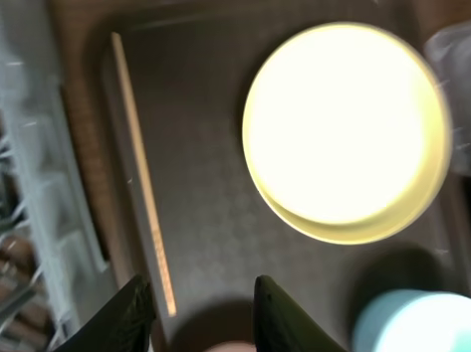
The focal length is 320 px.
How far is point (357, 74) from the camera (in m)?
0.288
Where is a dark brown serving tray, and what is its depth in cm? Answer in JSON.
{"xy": [198, 45], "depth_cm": 27.6}
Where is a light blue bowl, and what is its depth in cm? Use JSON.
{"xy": [415, 323], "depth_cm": 29.1}
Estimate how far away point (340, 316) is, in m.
0.289
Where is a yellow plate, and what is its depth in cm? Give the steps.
Location: (347, 125)
Opposite edges: (347, 23), (347, 244)
Span in the image = 244 - 23 = 221 px
Real span ~ 18.8 cm
Distance from the camera = focal length * real span / span in the image = 320 * 18.8 / 221 = 27.2 cm
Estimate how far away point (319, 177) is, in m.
0.285
